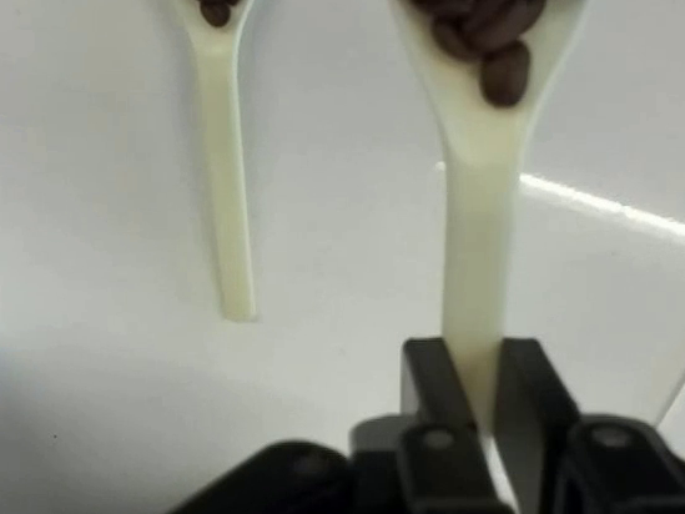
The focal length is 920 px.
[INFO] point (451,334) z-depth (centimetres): 16.8
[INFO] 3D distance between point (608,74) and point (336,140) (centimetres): 8.9
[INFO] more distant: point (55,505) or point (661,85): point (55,505)
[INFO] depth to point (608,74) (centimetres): 29.5
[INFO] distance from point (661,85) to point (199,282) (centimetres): 16.5
